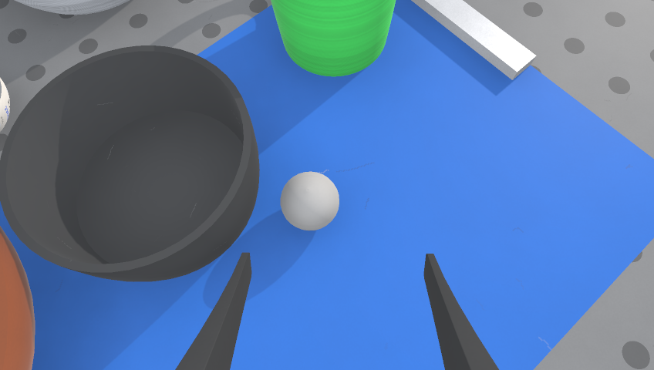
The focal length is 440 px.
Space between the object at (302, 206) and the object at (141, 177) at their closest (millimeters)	12 millimeters
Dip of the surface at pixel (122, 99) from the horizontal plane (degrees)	82°
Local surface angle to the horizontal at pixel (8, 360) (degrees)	89°
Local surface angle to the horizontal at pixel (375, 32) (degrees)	86°
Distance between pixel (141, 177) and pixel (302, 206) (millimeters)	95 millimeters
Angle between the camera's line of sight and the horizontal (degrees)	68°
